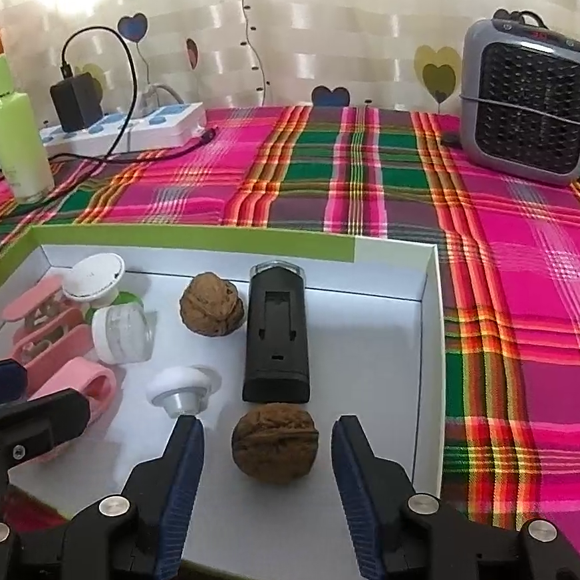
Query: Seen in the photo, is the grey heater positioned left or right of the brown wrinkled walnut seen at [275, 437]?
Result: Right
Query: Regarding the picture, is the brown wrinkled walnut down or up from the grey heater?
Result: Down
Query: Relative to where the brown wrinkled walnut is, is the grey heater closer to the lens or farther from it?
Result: Farther
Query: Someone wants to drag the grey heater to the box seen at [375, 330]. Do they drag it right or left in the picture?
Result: Left
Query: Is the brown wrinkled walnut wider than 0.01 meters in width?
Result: Yep
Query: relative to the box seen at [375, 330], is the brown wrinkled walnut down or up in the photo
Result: Down
